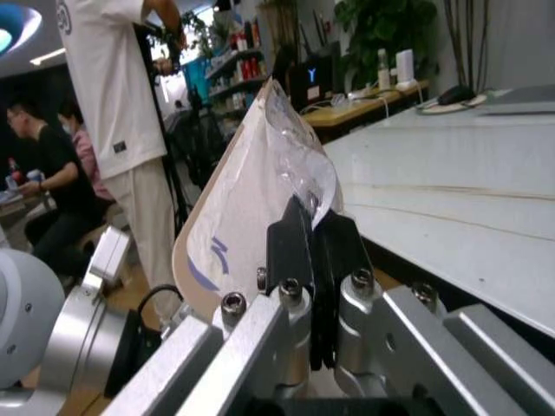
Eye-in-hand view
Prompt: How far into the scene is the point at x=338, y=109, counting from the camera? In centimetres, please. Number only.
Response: 153.6

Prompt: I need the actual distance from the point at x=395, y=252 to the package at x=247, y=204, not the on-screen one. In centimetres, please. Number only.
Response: 25.6

